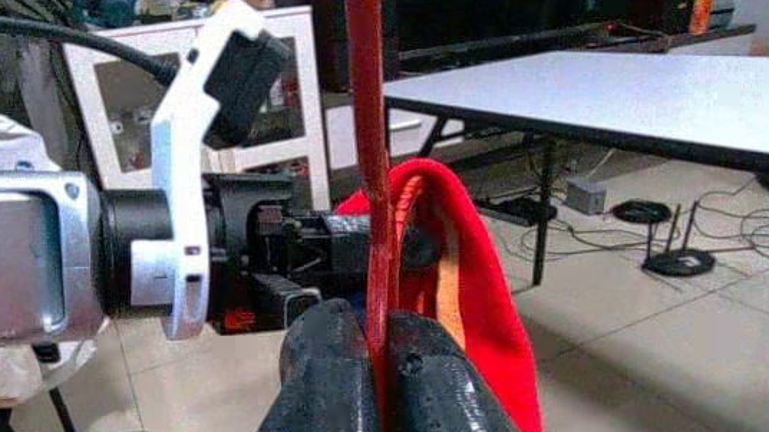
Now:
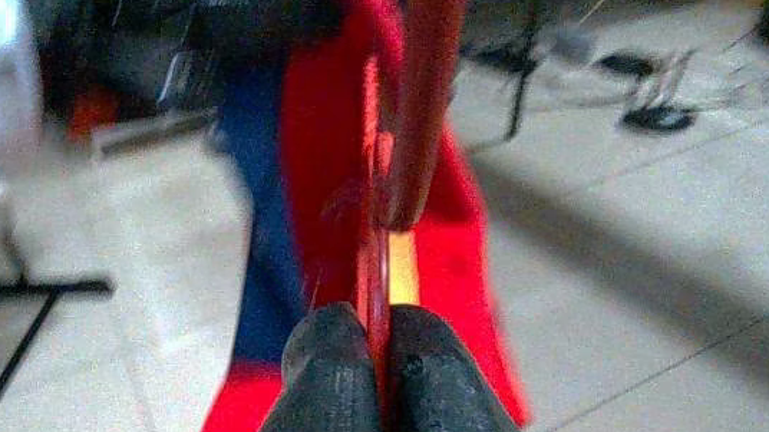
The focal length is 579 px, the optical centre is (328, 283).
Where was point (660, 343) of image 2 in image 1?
out of view
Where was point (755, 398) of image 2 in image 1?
out of view
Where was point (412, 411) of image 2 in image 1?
on the gripper
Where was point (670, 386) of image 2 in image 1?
out of view
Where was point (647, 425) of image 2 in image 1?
out of view
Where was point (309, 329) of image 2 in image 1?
on the gripper
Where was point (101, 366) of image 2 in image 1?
out of view
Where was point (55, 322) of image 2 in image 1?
out of view
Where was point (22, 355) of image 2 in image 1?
out of view
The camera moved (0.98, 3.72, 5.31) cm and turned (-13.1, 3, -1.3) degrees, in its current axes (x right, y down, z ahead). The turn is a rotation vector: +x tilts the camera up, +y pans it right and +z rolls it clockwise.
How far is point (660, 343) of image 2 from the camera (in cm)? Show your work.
Same point in image 1: out of view, so can't triangulate
Estimated depth ≈ 97.5 cm
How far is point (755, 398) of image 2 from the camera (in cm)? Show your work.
Same point in image 1: out of view, so can't triangulate
Estimated depth ≈ 88.8 cm
